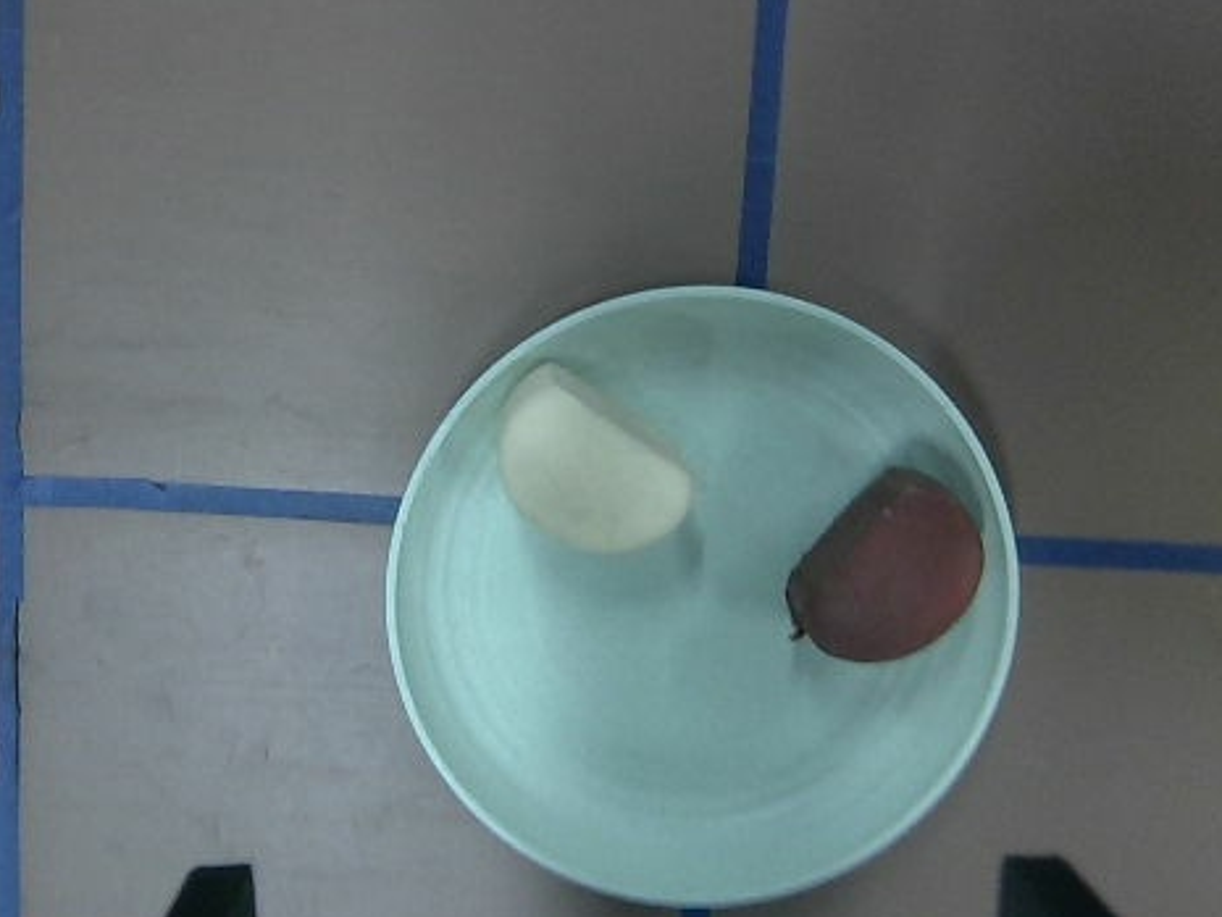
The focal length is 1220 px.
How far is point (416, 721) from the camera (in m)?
0.390
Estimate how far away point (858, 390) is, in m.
0.391
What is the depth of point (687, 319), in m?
0.382
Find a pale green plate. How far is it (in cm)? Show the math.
Location: (618, 710)
Edges: (387, 596), (1015, 596)
Apparent size = 1015 − 387 = 628 px
True size ≈ 20.0 cm
Distance from the camera = focal length × true size / apparent size = 1220 × 20.0 / 628 = 38.9 cm
